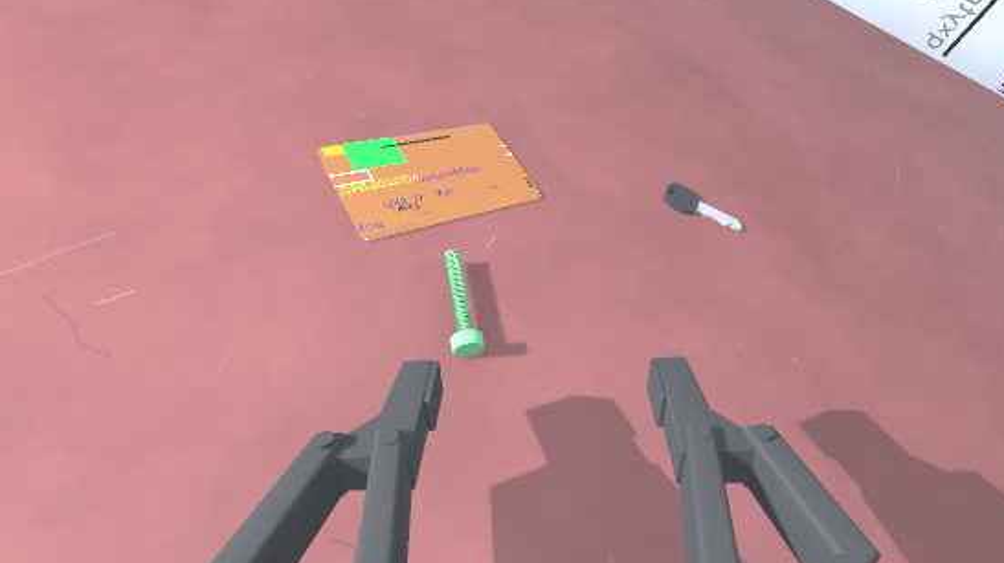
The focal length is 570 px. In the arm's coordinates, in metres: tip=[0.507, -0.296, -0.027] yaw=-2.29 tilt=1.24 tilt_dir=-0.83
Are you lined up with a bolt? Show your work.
Bolt: at (465, 338)
Where the gripper would land if it went straight down: (513, 425)
Offset right in the picture ≈ -0.020 m
Offset up in the picture ≈ 0.025 m
Picture right, in the arm's axes = (cos(yaw), sin(yaw)) = (cos(-2.29), sin(-2.29)) = (-0.659, -0.752)
Picture up, in the arm's axes = (-sin(yaw), cos(yaw)) = (0.752, -0.659)
Move = offset right · picture right + offset up · picture up = -0.020 · (-0.659, -0.752) + 0.025 · (0.752, -0.659) = (0.032, -0.001) m
Target = tip + move = (0.507, -0.296) + (0.032, -0.001) = (0.539, -0.297) m
Distance to move = √(0.032² + (-0.001)²) = 0.032 m
Lined up (within 0.02 m)? 0.032 ≥ 0.02, so no
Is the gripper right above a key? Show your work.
Key: at (692, 204)
Where the gripper would land if it went straight down: (513, 425)
Offset right in the picture ≈ 0.093 m
Offset up in the picture ≈ 0.128 m
Picture right, in the arm's axes = (cos(yaw), sin(yaw)) = (cos(-2.29), sin(-2.29)) = (-0.659, -0.752)
Picture up, in the arm's axes = (-sin(yaw), cos(yaw)) = (0.752, -0.659)
Move = offset right · picture right + offset up · picture up = 0.093 · (-0.659, -0.752) + 0.128 · (0.752, -0.659) = (0.035, -0.154) m
Target = tip + move = (0.507, -0.296) + (0.035, -0.154) = (0.542, -0.450) m
Distance to move = √(0.035² + (-0.154)²) = 0.158 m
Lined up (within 0.02 m)? 0.158 ≥ 0.02, so no
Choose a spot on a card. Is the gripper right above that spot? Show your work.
Card: at (424, 178)
Where the gripper would land if it went straight down: (513, 425)
Offset right in the picture ≈ -0.043 m
Offset up in the picture ≈ 0.108 m
Picture right, in the arm's axes = (cos(yaw), sin(yaw)) = (cos(-2.29), sin(-2.29)) = (-0.659, -0.752)
Picture up, in the arm's axes = (-sin(yaw), cos(yaw)) = (0.752, -0.659)
Move = offset right · picture right + offset up · picture up = -0.043 · (-0.659, -0.752) + 0.108 · (0.752, -0.659) = (0.110, -0.039) m
Target = tip + move = (0.507, -0.296) + (0.110, -0.039) = (0.617, -0.335) m
Distance to move = √(0.110² + (-0.039)²) = 0.117 m
Lined up (within 0.02 m)? 0.117 ≥ 0.02, so no
